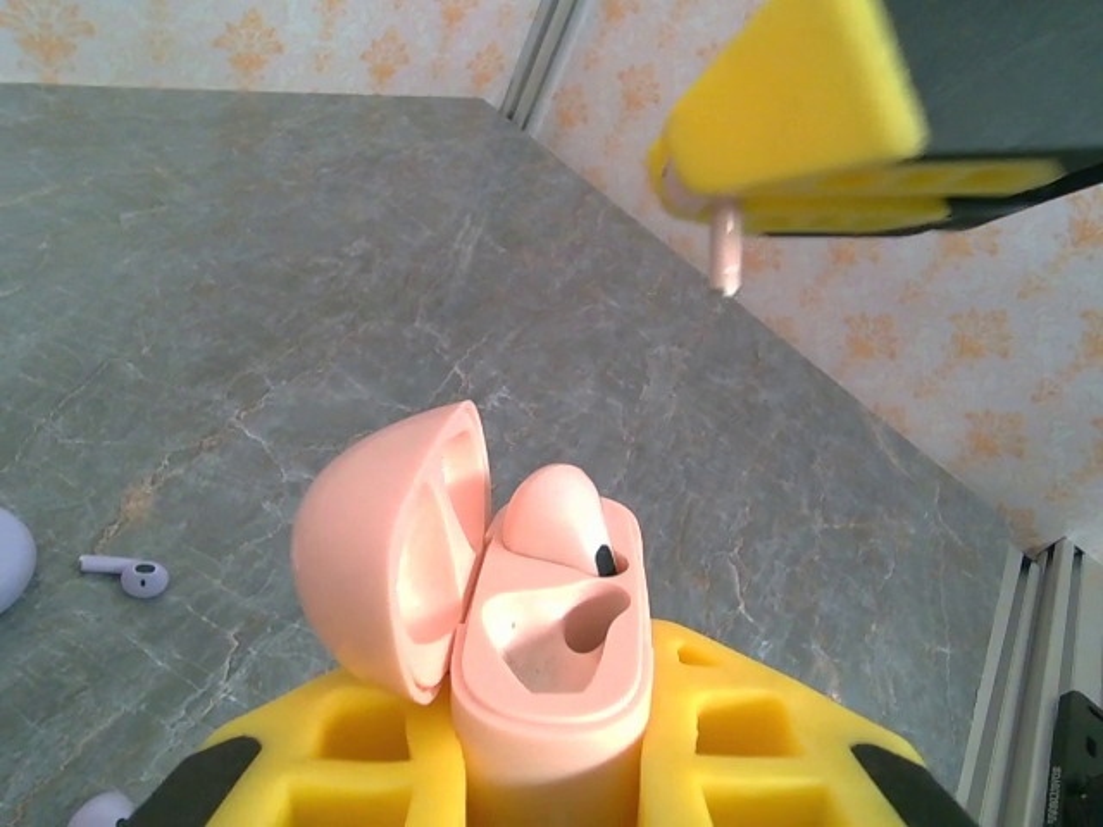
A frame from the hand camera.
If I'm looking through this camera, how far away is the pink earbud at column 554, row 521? 8.2 cm.
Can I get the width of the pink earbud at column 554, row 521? 1.2 cm.
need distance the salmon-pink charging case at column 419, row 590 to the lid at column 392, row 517 1.1 cm.
